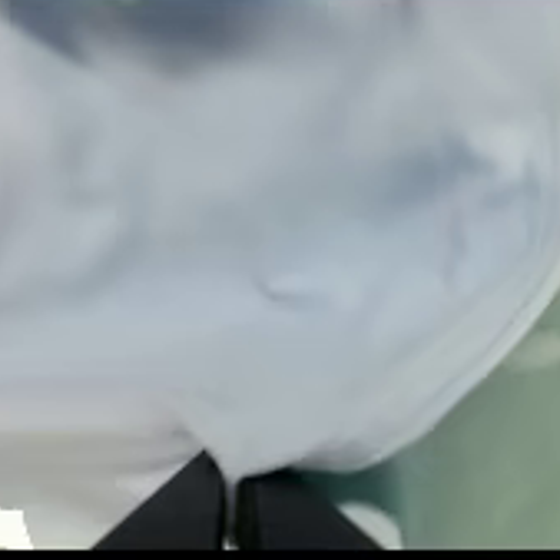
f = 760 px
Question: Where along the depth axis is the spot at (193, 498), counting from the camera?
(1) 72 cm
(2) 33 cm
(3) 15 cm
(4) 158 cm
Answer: (3) 15 cm

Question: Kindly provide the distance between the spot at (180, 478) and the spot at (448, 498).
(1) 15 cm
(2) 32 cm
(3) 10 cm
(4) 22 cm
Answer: (1) 15 cm

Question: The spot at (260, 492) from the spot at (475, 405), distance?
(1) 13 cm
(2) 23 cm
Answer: (1) 13 cm

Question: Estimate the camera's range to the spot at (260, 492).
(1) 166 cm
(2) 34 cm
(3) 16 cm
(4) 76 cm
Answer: (3) 16 cm

